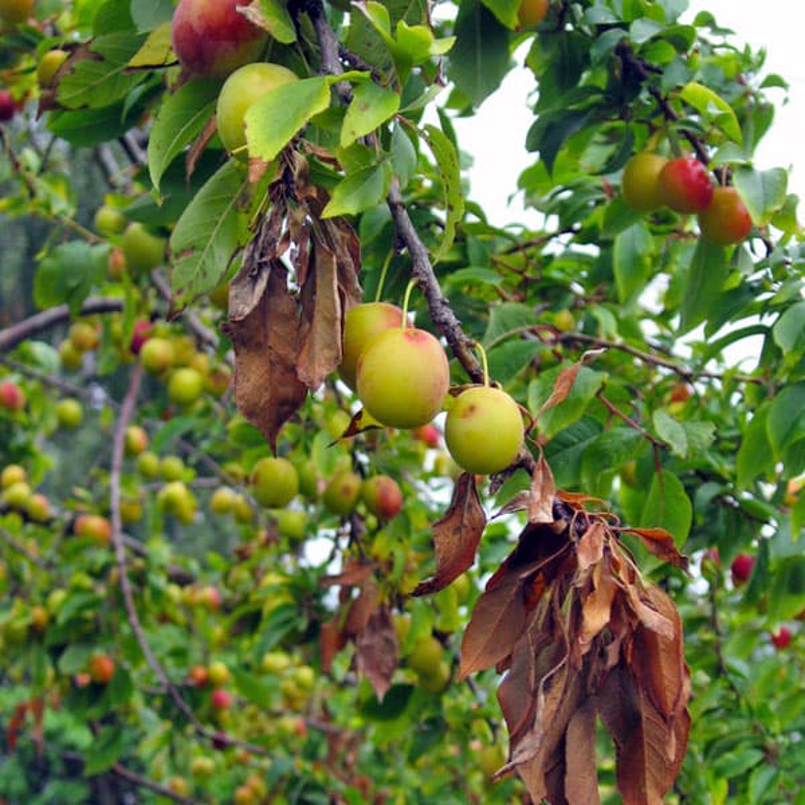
The distance from the camera to the green leaf at (207, 235) is 22.3 in.
The brown withered leaf at (264, 348) sits 21.0 in from the camera.
Relative to the camera, pixel (420, 376) sits at a depth of 21.1 in.
From the viewpoint of this photo, pixel (475, 462) is 21.4 in away.
The depth of pixel (621, 34) is 30.2 in.
Pixel (760, 208) is at a depth of 29.2 in.
